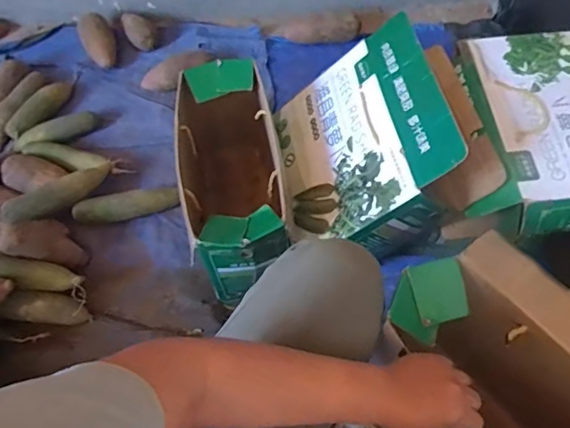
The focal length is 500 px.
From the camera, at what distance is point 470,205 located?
81.2cm

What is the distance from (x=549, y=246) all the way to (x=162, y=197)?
2.596ft

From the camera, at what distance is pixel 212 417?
385 mm

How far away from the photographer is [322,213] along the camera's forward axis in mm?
850

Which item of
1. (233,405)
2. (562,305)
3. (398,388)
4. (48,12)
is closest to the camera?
(233,405)

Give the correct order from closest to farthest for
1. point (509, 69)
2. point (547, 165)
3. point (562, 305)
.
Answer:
point (562, 305), point (547, 165), point (509, 69)

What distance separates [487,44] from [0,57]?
1.07m

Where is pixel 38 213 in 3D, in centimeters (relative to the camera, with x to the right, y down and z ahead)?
(-44.5, -0.1, 91.1)

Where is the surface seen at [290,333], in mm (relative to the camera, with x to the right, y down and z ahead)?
(6, 125, 519)

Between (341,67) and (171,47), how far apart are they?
53.1 centimetres

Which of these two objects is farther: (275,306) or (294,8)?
(294,8)

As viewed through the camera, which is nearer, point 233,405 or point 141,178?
point 233,405

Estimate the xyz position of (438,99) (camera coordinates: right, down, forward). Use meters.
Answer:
(0.231, -0.171, 0.734)

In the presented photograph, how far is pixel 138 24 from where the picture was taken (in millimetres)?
1210

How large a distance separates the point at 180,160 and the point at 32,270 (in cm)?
31.0

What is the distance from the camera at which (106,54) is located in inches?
46.96

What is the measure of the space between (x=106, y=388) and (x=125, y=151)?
867mm

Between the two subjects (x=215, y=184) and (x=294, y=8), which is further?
(x=294, y=8)

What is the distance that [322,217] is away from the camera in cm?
84.6

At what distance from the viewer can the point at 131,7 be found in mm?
1256

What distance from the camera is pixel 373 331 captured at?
21.85 inches

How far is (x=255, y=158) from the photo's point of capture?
1.11 m

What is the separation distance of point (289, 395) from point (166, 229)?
61.5cm
